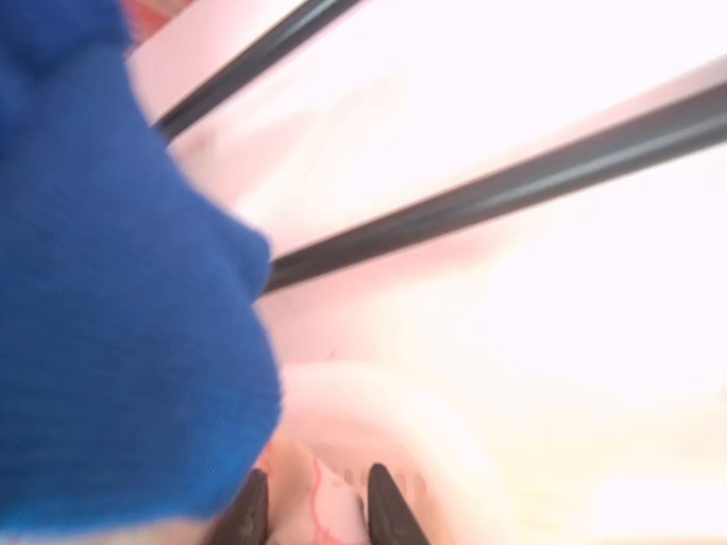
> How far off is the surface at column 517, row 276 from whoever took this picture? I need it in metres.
0.177 metres
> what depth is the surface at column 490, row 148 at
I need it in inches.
7.7 inches
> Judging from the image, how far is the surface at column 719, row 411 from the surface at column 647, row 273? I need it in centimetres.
5.1 centimetres
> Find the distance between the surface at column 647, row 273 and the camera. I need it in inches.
6.2 inches
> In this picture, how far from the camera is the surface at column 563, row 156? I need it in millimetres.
147 millimetres
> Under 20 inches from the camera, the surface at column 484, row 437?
yes
